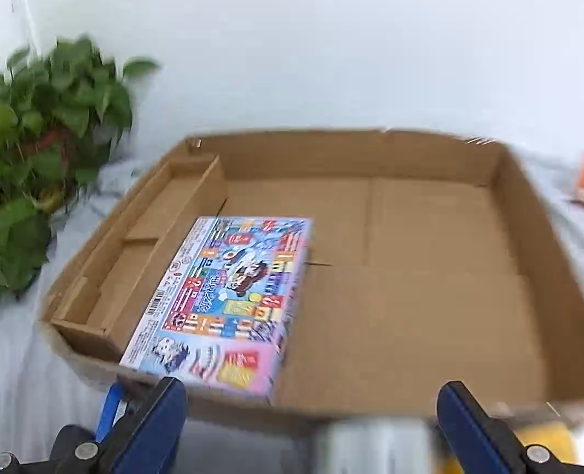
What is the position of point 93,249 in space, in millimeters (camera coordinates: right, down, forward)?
(-202, 6, 300)

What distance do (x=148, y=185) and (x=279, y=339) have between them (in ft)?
0.88

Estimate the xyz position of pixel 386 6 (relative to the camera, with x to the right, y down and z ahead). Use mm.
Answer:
(133, -356, 406)

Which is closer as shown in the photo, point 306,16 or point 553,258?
point 553,258

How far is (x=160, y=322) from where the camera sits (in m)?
0.24

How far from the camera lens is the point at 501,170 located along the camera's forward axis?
34.8 centimetres

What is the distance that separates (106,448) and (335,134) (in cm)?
41.0

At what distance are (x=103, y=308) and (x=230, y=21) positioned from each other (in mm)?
466

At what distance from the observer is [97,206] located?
501 millimetres

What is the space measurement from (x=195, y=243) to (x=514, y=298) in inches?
11.75

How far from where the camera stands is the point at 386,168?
0.42 meters

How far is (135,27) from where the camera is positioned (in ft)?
1.56

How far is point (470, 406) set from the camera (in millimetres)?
79

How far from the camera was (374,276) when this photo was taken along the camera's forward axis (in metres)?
0.29

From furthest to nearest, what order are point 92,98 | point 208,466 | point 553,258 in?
point 92,98
point 553,258
point 208,466

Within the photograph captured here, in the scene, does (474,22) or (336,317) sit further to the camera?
(474,22)

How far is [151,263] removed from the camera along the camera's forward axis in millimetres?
275

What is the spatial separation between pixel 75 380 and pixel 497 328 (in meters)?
0.38

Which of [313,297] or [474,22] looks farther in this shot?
[474,22]

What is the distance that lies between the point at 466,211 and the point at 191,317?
30.8 centimetres

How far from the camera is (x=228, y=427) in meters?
0.21

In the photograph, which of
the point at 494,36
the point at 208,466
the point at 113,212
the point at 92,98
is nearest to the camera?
the point at 208,466

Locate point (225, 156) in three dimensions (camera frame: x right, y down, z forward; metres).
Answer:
(-0.095, -0.116, 0.464)
